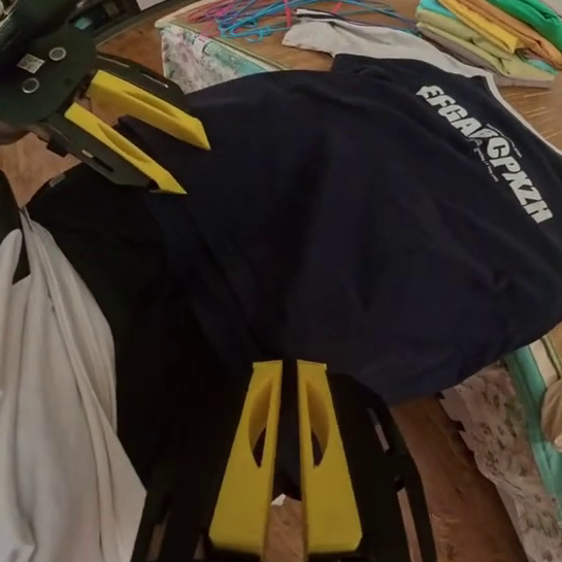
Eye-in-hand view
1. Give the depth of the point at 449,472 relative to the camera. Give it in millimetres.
Approximately 636 mm.
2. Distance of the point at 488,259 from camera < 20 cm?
No.
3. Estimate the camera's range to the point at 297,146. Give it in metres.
Approximately 0.264 m.
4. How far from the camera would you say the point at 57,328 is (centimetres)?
Approximately 14.4 cm.
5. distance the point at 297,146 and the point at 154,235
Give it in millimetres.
Approximately 149 mm.
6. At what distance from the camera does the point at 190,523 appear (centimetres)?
Approximately 4.8 cm.
